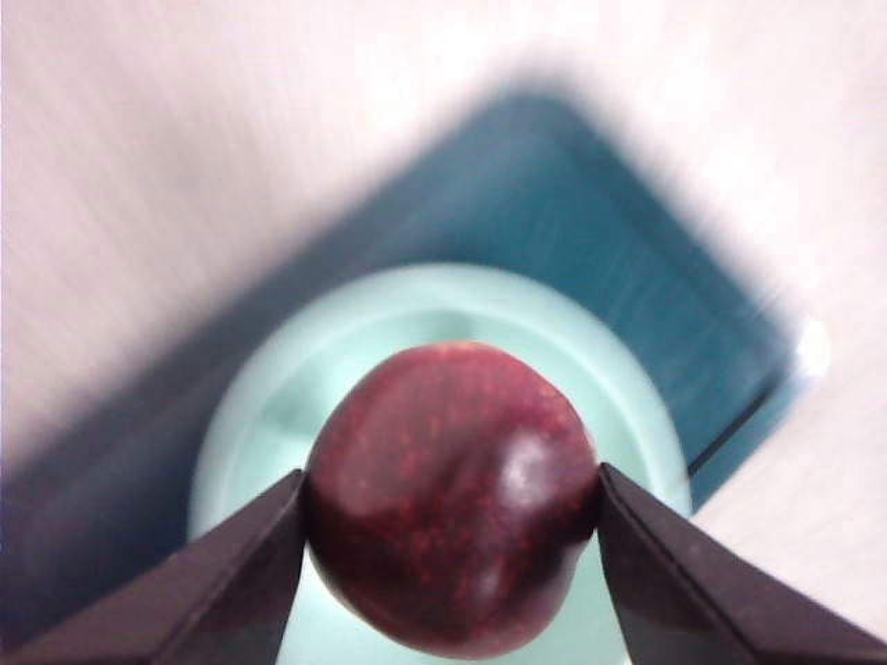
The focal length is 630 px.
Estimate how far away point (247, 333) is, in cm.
22.7
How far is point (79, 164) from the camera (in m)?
0.232
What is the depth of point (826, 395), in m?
0.244
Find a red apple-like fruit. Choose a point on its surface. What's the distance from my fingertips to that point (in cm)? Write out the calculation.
Where the fingertips would meet: at (458, 484), depth ≈ 12.3 cm
Red apple-like fruit: at (451, 477), depth ≈ 10.0 cm
Ahead = object depth − fingertip depth = 10.0 − 12.3 = -2.3 cm
Right of the fingertips ≈ -0.1 cm
Down from the fingertips ≈ -0.7 cm
Total distance = √(ahead² + right² + down²) = √((-2.3)² + (-0.1)² + (-0.7)²) = 2.4 cm
